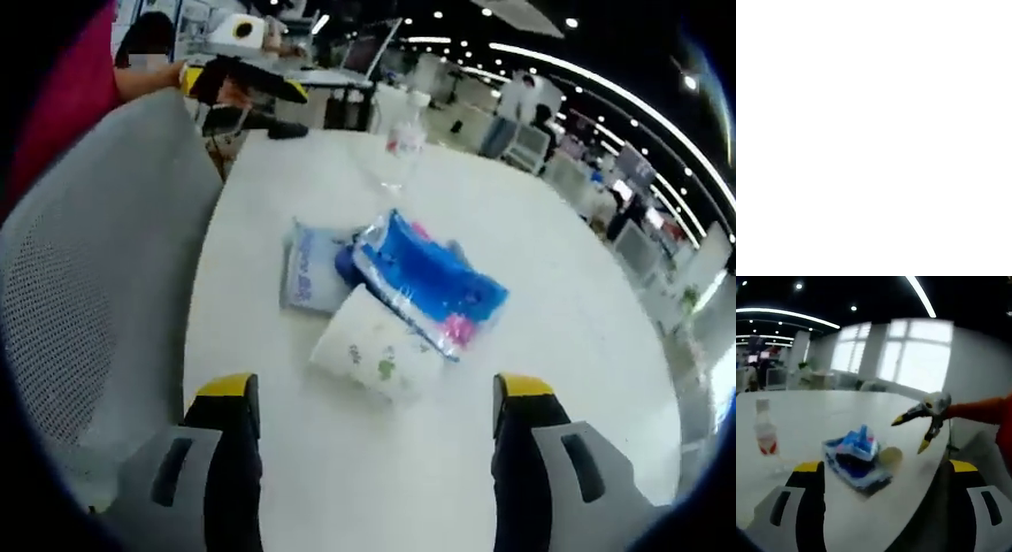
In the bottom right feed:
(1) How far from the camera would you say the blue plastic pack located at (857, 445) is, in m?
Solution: ~0.310 metres.
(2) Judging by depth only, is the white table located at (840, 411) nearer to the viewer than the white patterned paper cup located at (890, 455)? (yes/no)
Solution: No.
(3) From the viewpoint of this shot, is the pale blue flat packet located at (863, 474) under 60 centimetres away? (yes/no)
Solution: Yes.
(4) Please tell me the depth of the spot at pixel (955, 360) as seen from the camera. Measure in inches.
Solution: ~74.3 inches.
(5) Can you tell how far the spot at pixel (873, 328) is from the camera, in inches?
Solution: ~118.5 inches.
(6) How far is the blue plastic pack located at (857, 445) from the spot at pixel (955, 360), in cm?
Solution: ~257.0 centimetres.
